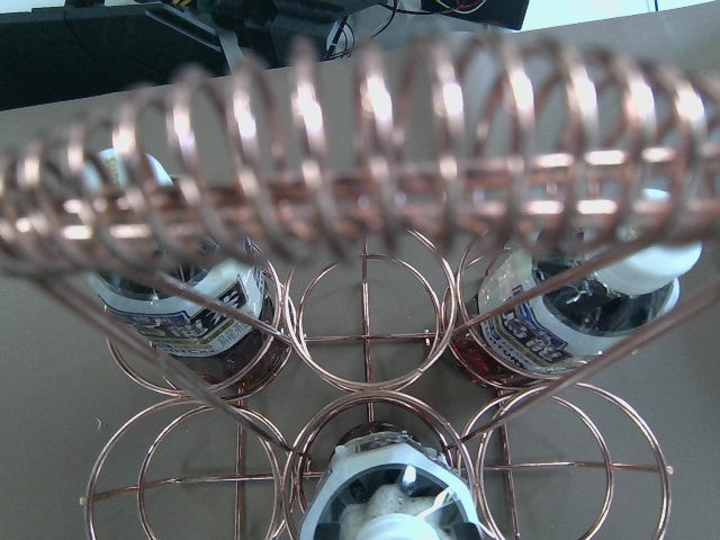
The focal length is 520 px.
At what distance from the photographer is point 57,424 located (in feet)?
1.154

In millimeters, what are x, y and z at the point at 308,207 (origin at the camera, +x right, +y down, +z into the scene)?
(-10, -12, 97)

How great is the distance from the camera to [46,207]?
104 millimetres

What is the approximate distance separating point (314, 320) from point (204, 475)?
0.410 feet

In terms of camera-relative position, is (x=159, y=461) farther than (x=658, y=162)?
Yes

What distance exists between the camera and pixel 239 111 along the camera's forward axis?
0.364 ft

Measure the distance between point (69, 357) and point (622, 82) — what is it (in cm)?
37.9

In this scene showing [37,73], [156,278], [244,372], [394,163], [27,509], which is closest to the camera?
[394,163]

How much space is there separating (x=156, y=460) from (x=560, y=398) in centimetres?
27.4

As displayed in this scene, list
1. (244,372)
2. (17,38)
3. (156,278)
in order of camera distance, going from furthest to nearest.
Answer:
1. (17,38)
2. (244,372)
3. (156,278)

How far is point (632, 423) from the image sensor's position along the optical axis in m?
0.354

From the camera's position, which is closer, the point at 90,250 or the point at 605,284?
the point at 90,250

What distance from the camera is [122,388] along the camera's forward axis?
0.359 metres

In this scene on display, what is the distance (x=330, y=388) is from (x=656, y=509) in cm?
22.6

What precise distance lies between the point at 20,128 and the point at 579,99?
0.455 meters

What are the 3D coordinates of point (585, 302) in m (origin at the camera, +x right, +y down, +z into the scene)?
(0.083, 0.011, 0.192)

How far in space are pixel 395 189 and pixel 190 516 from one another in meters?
0.318

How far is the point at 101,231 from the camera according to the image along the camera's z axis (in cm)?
10.3

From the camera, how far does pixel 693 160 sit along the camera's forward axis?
9.7 cm

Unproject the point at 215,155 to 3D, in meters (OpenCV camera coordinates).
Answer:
(-0.114, -0.092, 0.411)

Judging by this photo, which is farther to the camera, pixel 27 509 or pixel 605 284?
pixel 27 509

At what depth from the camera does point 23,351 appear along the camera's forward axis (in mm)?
366

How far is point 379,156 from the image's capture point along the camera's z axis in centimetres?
9.5
